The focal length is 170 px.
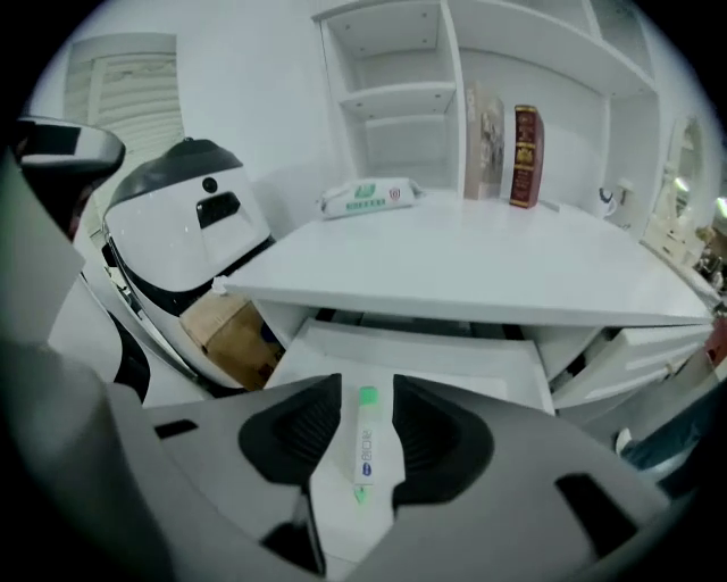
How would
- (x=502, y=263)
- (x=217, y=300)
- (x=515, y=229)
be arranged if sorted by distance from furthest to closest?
(x=217, y=300), (x=515, y=229), (x=502, y=263)

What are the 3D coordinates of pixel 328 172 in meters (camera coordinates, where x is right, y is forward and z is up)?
(-0.151, 0.608, 0.480)

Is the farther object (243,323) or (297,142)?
(297,142)

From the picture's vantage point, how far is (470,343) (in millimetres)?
197

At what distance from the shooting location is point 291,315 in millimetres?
249

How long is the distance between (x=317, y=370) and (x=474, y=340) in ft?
0.809

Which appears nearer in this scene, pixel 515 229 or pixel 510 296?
pixel 510 296

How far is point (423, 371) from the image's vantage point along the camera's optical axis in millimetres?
252

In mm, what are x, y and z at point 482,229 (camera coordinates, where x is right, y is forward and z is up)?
(147, 187, 78)

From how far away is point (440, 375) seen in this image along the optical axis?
244 millimetres

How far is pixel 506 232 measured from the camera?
17.6cm

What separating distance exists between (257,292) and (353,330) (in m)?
0.140

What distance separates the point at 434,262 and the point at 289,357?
21.6cm

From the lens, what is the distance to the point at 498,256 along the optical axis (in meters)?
0.133

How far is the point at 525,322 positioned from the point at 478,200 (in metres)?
0.371

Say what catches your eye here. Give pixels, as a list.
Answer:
- green cap [367,396]

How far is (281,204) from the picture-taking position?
0.753 m

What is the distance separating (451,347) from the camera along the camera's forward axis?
202 millimetres
